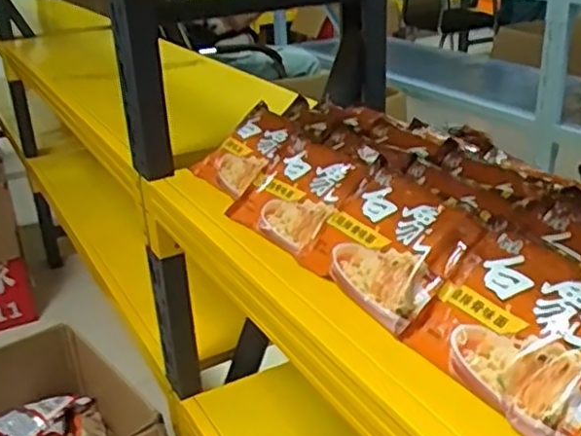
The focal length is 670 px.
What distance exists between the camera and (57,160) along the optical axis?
213.0 cm

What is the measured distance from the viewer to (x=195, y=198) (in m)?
0.972

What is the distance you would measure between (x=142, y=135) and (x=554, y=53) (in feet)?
5.791

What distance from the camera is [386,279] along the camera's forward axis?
0.594m

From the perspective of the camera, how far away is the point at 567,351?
1.500 feet

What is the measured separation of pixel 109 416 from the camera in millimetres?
1435

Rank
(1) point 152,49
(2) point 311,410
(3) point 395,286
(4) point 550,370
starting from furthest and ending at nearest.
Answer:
1. (2) point 311,410
2. (1) point 152,49
3. (3) point 395,286
4. (4) point 550,370

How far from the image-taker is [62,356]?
135.7 centimetres

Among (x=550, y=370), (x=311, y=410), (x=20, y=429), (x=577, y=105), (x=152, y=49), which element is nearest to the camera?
(x=550, y=370)

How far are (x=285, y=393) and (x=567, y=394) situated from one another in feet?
2.345

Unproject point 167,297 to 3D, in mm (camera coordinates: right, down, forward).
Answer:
(-190, 123, 1047)

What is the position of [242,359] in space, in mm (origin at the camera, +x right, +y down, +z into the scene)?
(-84, 249, 1186)

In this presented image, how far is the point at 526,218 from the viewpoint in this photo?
0.588 m

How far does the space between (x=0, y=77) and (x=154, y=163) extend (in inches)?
51.94

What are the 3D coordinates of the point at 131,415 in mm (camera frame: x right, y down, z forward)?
(-339, 422, 1449)

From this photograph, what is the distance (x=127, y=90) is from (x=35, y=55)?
112.9 cm

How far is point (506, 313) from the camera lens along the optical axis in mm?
501

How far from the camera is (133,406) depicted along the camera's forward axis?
1439 mm

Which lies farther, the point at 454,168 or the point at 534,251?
the point at 454,168

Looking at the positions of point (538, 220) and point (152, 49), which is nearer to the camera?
point (538, 220)

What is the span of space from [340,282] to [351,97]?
548 millimetres

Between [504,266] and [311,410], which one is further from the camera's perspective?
[311,410]

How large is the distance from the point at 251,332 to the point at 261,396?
4.48 inches
